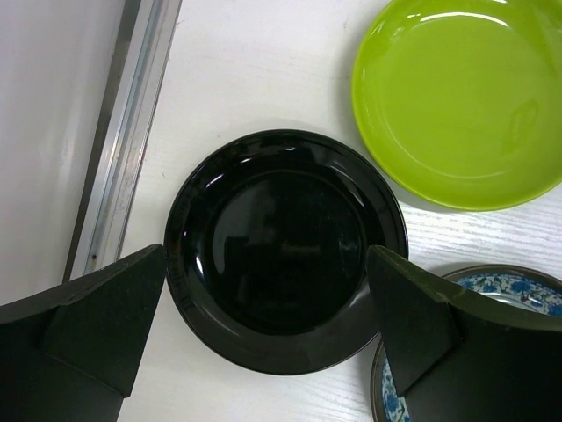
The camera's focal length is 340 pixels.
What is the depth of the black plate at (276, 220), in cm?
20.7
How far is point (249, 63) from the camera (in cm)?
23.3
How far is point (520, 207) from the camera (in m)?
0.219
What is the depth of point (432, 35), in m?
0.222
